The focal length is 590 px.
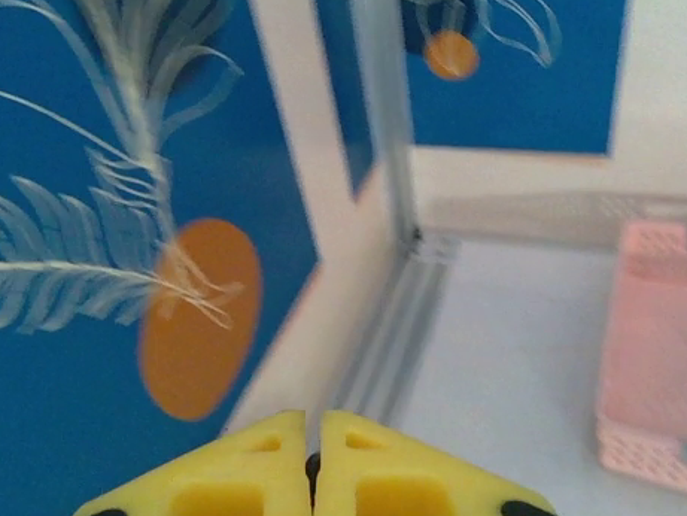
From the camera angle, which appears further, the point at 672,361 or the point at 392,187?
the point at 392,187

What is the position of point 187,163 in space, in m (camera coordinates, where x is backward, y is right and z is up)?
(-0.423, -0.115, 0.070)

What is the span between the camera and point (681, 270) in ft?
2.324

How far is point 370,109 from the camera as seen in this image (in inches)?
29.79

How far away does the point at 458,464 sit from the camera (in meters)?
0.076

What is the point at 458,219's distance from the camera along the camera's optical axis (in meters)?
0.880

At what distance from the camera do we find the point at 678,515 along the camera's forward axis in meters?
0.537

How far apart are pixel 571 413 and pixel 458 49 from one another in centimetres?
42.9

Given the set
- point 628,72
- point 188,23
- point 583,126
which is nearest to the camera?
point 188,23

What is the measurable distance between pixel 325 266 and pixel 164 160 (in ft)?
1.023

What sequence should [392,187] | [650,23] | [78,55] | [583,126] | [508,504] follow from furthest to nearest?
[392,187], [583,126], [650,23], [78,55], [508,504]

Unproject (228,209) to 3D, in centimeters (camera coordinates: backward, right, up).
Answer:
(-48.3, -9.6, 4.1)

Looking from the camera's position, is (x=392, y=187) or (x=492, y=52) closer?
(x=492, y=52)

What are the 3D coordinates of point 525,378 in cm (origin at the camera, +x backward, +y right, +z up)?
(-66.4, 19.9, -13.1)

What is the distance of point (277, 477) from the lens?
0.072 metres

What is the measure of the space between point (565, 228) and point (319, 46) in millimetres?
435

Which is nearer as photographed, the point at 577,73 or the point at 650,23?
the point at 650,23

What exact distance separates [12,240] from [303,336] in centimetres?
38.7

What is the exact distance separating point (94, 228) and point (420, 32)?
1.659 feet

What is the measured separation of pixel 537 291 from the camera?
75.5 centimetres

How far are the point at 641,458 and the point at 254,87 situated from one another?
46.5cm

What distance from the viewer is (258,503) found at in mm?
74

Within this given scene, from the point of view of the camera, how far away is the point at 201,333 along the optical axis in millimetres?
467
